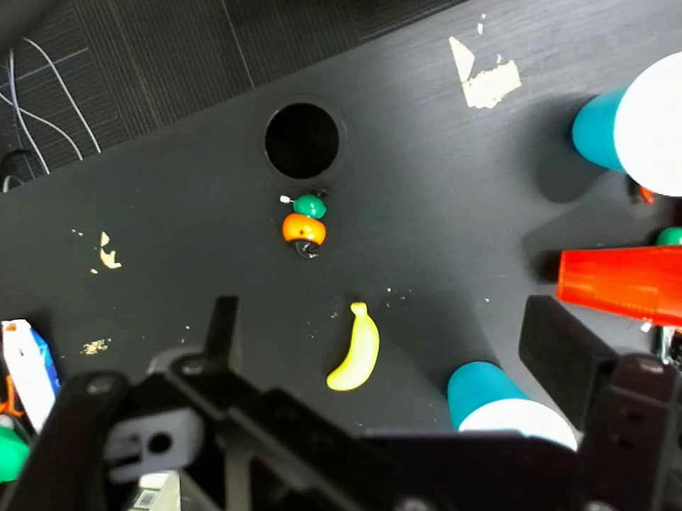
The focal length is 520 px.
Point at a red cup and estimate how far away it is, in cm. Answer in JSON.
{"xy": [633, 282], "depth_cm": 41.6}
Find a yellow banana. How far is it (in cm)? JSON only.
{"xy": [349, 377], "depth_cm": 54.0}
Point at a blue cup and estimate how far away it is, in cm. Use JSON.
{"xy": [481, 385], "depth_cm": 47.7}
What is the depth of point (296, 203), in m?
0.499
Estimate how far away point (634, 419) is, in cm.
9.0
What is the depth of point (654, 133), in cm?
36.8
